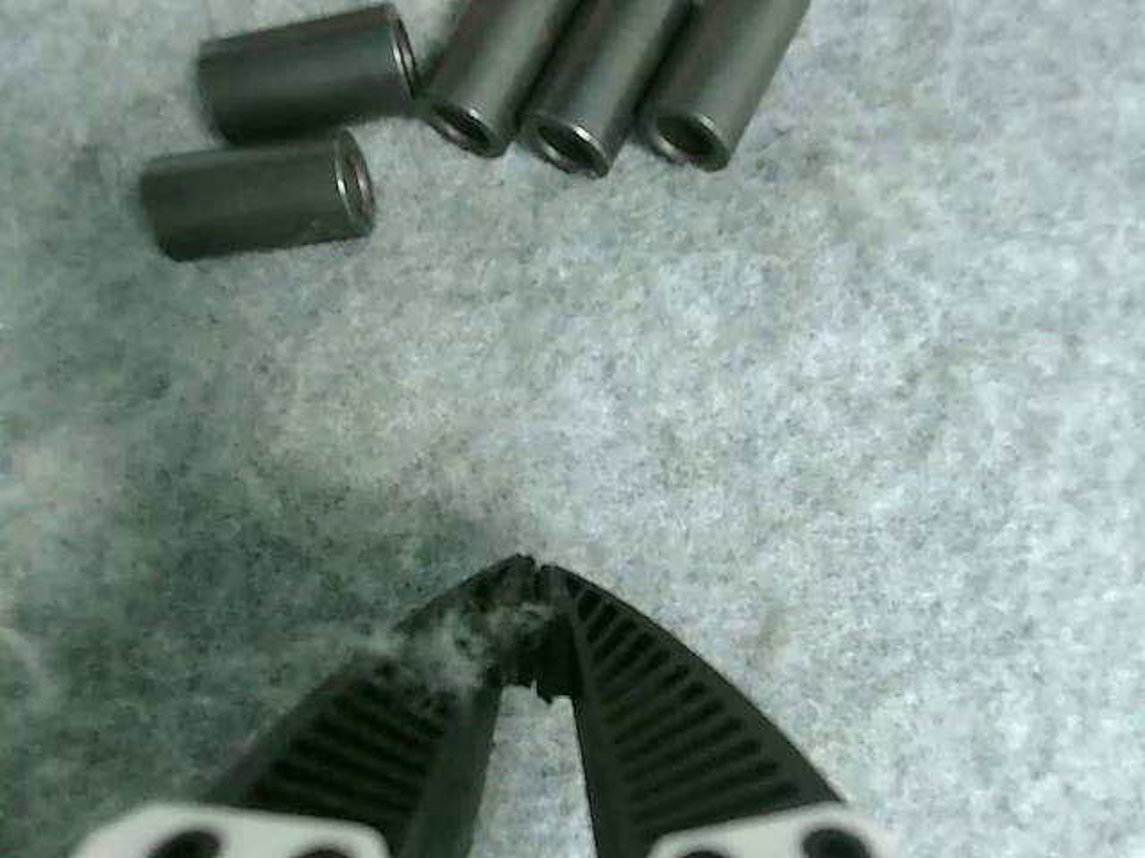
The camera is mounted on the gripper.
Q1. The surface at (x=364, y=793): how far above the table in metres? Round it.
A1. It's 0.04 m up.

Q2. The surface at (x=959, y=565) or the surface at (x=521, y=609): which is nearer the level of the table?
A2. The surface at (x=959, y=565) is lower.

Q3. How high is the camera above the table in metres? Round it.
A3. The camera is at 0.13 m.

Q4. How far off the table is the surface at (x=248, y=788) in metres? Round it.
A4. Its height is 0.05 m.

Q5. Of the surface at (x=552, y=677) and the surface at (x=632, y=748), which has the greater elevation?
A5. The surface at (x=632, y=748) is higher.

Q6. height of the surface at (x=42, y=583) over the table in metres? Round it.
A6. Its height is 0.00 m.

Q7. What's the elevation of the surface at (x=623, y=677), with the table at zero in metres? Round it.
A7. It's 0.03 m up.

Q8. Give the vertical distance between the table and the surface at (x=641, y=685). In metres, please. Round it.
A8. Its height is 0.03 m.

